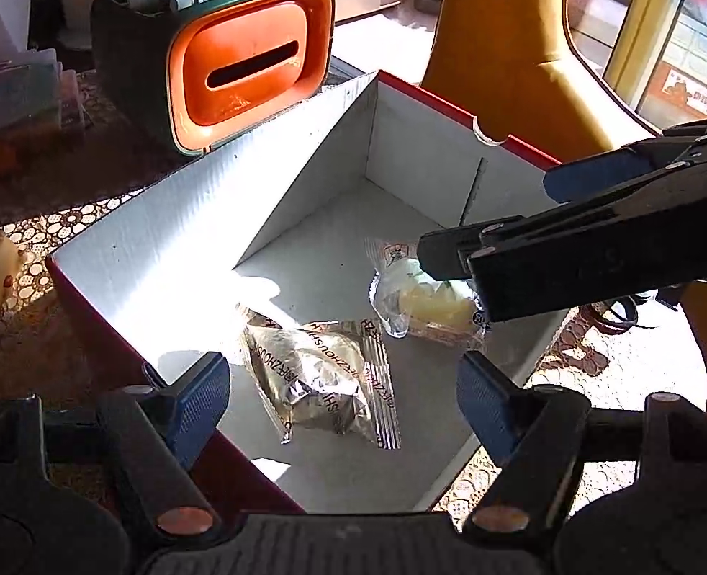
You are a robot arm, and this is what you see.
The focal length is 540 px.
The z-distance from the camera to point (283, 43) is 434 millimeters.
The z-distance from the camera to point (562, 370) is 362 millimeters.
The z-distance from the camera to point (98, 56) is 413 millimeters.
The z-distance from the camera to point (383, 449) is 306 millimeters.
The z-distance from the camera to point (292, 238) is 407 millimeters.
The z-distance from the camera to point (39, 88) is 437 millimeters.
